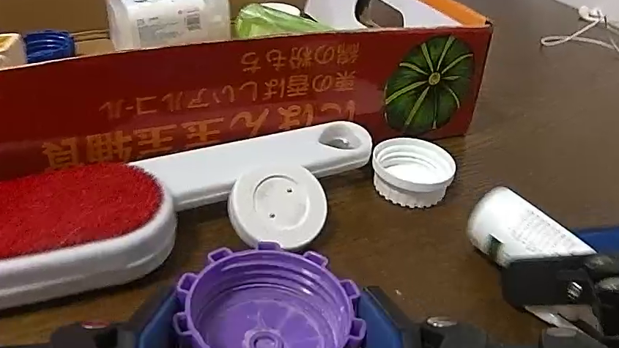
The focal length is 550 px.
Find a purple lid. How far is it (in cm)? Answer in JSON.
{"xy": [267, 325], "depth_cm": 15.0}
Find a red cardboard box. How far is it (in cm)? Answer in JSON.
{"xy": [402, 61], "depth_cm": 26.8}
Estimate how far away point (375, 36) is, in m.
0.254
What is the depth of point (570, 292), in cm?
16.0
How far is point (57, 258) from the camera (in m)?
0.178
